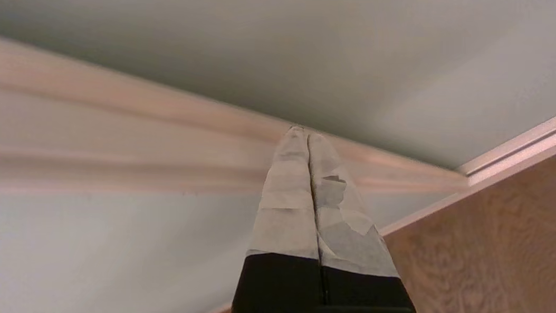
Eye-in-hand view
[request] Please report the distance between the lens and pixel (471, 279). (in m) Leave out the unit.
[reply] 0.738
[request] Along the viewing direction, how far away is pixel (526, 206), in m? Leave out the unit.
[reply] 0.705
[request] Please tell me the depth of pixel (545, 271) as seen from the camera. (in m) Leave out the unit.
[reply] 0.674
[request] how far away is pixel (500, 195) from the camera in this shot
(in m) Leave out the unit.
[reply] 0.731
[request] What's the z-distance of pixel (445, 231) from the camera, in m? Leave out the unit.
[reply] 0.778
